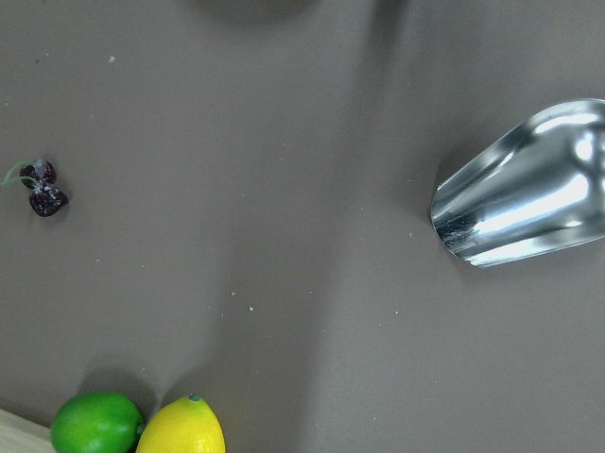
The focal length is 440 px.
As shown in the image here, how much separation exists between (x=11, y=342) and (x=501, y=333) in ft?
1.37

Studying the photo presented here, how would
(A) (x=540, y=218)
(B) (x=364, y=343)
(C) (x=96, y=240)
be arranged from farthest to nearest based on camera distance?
(C) (x=96, y=240)
(B) (x=364, y=343)
(A) (x=540, y=218)

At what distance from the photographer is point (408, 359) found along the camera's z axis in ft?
1.14

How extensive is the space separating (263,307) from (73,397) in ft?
0.56

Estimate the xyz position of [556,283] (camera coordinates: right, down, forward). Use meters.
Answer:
(0.194, 0.045, 0.335)

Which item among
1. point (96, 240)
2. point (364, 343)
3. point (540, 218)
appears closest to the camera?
point (540, 218)

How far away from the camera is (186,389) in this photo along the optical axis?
37.0 centimetres

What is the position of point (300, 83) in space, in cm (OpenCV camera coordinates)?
(-0.3, -11.7, 35.9)

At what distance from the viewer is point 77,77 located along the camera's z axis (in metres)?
0.38

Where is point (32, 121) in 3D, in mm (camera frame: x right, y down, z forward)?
(-242, -93, 388)

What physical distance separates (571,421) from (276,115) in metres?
0.33

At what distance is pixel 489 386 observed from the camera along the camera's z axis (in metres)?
0.34

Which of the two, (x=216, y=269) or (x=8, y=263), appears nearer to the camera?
(x=216, y=269)

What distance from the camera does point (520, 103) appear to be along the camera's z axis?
0.34 metres

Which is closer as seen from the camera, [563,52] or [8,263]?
[563,52]

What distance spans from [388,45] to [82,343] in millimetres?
361

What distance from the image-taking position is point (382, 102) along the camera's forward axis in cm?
35.1

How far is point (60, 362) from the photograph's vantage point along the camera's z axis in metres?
0.38

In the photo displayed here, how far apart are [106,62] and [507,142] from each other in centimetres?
33.7

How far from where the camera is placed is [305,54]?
0.36 metres

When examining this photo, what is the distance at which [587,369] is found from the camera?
332mm

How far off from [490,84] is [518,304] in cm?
17.3
